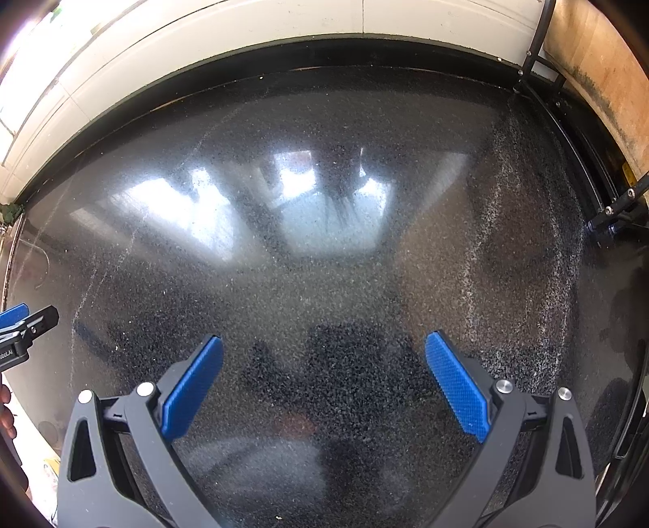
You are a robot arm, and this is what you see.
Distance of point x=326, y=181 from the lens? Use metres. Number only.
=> 0.317
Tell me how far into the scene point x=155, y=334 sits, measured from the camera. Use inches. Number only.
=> 10.8
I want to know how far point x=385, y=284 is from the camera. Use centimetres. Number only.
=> 27.5
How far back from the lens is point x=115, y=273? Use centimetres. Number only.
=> 30.7
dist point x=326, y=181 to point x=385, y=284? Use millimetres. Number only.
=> 153
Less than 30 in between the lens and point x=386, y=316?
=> yes
